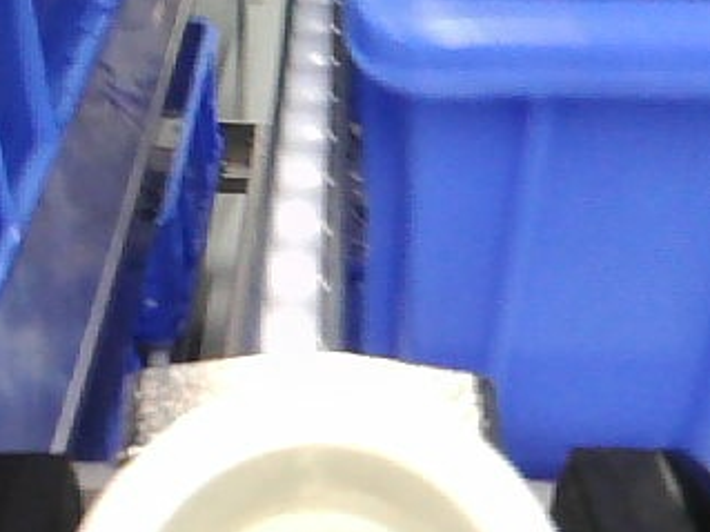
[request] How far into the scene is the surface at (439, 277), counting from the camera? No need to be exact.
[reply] Approx. 0.32 metres
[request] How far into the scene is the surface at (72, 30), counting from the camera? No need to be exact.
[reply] Approx. 0.55 metres
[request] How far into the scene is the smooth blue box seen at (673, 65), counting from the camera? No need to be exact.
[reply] Approx. 0.26 metres
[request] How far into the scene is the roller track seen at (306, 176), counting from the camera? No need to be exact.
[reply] Approx. 0.47 metres
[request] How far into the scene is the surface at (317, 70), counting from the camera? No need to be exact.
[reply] Approx. 0.55 metres
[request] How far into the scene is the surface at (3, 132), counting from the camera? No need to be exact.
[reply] Approx. 0.43 metres
